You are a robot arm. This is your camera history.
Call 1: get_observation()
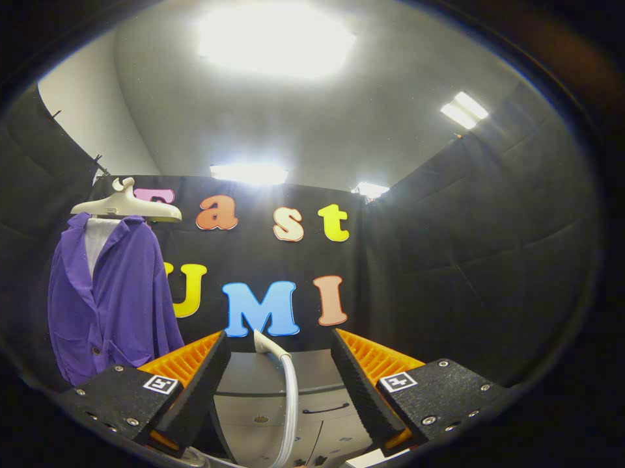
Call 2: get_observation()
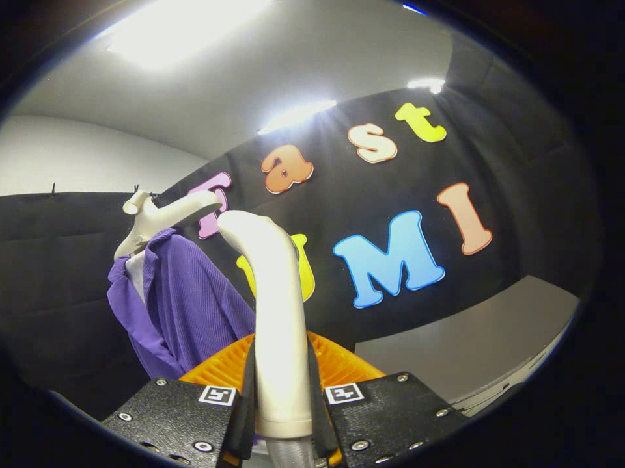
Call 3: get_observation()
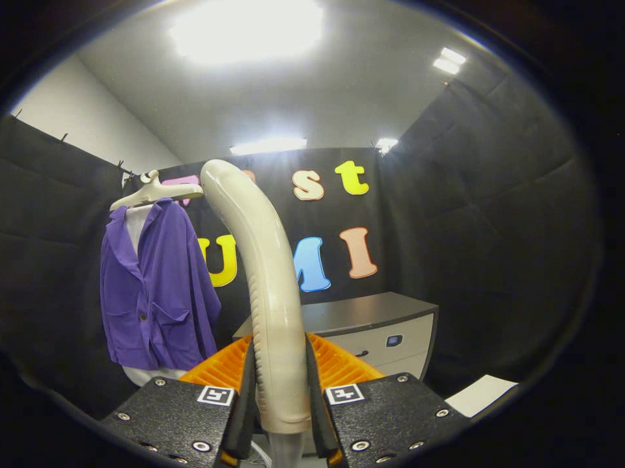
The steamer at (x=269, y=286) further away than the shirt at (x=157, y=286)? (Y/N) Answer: N.
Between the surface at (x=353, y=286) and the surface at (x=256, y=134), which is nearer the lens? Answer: The surface at (x=353, y=286).
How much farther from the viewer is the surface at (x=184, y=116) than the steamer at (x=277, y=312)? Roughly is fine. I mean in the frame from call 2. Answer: Roughly 176 centimetres.
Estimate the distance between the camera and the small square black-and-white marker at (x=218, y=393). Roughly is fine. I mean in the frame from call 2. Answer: Roughly 5 centimetres.
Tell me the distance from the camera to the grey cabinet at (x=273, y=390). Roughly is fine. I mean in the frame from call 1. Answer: Roughly 32 centimetres.
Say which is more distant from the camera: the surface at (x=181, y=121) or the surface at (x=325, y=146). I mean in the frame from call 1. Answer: The surface at (x=325, y=146).
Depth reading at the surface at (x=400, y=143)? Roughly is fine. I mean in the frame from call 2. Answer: Roughly 78 centimetres.
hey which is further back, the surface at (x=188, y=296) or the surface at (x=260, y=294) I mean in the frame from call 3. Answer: The surface at (x=188, y=296).
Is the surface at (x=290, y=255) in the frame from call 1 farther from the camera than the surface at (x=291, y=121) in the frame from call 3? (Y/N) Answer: N.
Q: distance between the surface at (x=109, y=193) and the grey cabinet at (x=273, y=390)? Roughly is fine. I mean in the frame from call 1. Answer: Roughly 149 centimetres.
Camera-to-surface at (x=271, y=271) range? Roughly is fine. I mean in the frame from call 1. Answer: Roughly 101 centimetres.
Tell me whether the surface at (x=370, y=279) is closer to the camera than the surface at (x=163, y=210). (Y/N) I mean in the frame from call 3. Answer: N.
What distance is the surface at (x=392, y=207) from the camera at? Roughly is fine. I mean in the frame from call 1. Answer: Roughly 110 centimetres.
